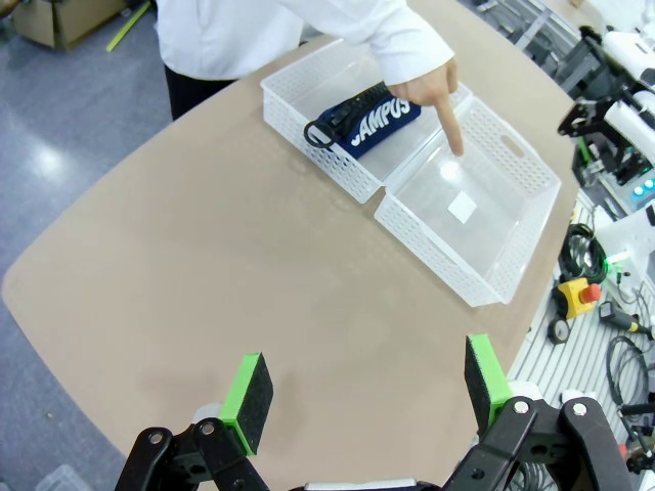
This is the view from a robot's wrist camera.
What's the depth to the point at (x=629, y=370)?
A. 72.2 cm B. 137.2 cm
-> A
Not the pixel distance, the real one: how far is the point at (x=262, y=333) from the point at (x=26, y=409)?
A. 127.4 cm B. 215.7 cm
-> A
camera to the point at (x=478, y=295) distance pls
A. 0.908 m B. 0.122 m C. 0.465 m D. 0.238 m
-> C
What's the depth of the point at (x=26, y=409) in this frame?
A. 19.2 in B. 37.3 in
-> B
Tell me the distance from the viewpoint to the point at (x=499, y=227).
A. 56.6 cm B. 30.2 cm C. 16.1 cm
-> A
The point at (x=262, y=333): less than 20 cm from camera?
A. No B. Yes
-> A
